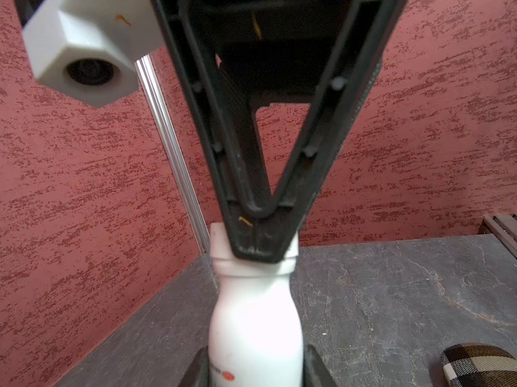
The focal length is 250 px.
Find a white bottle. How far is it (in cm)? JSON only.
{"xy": [254, 328], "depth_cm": 7.6}
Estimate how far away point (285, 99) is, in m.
0.10
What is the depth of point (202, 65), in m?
0.06
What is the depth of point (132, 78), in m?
0.12
